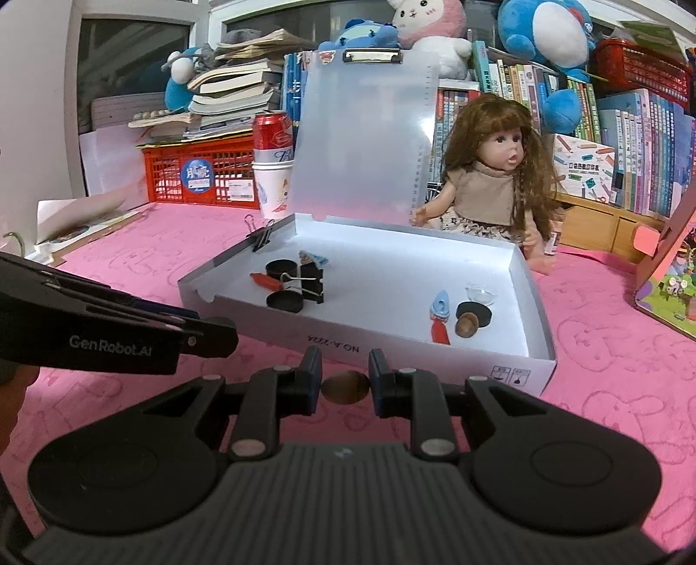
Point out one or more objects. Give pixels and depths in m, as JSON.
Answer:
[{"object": "small brown nut", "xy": [345, 389], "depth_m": 0.126}]

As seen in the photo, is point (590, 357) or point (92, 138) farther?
point (92, 138)

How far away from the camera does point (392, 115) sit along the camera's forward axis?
0.449 metres

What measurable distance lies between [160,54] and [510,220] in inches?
35.70

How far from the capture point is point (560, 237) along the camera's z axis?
15.88 inches

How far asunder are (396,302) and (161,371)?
8.68 inches

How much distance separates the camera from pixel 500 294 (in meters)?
0.307

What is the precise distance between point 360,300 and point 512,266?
19.4 cm

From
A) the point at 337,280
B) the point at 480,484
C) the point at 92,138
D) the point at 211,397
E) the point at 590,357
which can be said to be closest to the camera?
the point at 480,484

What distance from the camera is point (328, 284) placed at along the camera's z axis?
1.046ft

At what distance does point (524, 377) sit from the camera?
177 mm

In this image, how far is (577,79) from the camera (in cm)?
37.1

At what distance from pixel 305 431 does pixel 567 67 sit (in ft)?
2.190

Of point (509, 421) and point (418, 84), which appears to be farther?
point (418, 84)

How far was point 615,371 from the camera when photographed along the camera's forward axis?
196 millimetres

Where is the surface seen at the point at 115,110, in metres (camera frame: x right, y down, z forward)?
(-0.537, -0.392, 0.542)

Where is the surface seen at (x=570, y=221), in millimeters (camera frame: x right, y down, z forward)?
(362, -89, 422)

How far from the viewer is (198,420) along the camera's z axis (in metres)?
0.062
